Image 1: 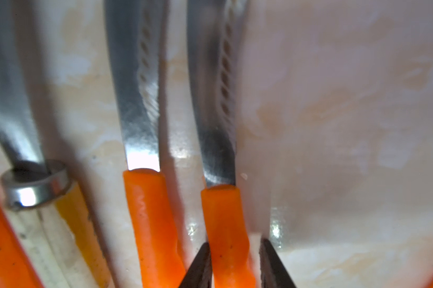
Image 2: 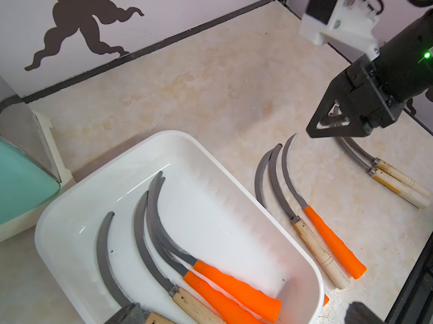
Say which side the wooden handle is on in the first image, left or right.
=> left
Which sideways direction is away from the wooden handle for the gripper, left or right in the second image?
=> left
